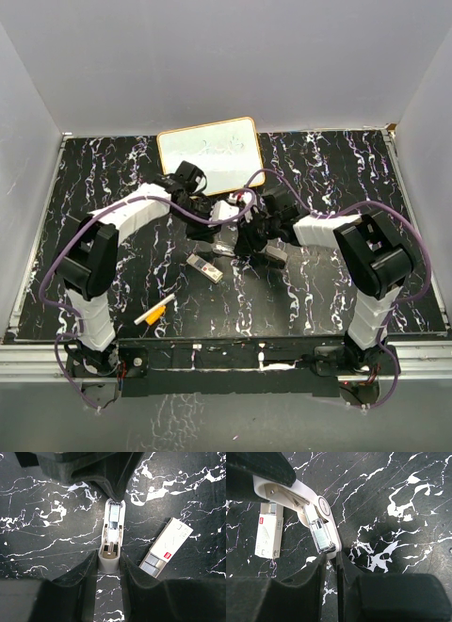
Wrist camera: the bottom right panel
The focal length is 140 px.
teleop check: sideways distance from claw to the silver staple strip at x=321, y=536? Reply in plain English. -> Looks like 10 millimetres left.
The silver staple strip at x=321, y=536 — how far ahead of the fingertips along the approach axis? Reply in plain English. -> Roughly 11 millimetres.
